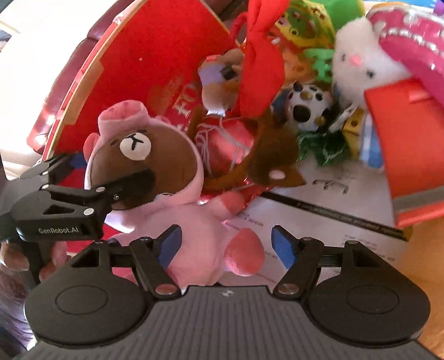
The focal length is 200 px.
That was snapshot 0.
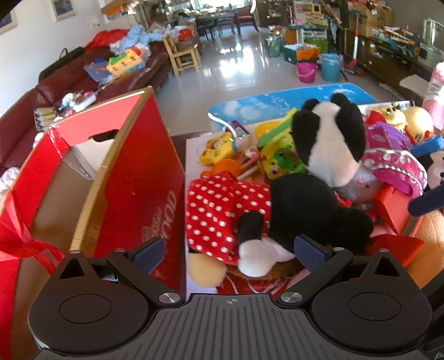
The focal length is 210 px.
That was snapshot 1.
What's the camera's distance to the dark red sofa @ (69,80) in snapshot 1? 114.3 cm.
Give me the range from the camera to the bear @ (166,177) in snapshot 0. 18.3 cm.
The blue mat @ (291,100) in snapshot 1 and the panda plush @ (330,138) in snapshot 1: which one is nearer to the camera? The panda plush.
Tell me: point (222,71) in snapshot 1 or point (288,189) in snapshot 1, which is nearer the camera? Point (288,189) in snapshot 1.
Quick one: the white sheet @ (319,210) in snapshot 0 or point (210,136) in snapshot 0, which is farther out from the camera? Point (210,136) in snapshot 0.
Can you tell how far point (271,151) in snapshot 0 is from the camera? 18.6 cm.
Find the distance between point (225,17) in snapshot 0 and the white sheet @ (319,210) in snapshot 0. 131.6 cm.
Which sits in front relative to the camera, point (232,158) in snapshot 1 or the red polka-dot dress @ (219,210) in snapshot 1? The red polka-dot dress @ (219,210) in snapshot 1.
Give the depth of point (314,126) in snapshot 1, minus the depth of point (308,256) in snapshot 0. 11.9 cm.
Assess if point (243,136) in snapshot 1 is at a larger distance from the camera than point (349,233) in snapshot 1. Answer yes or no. Yes.
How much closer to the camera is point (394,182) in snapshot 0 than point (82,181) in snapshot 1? 28.7 cm.
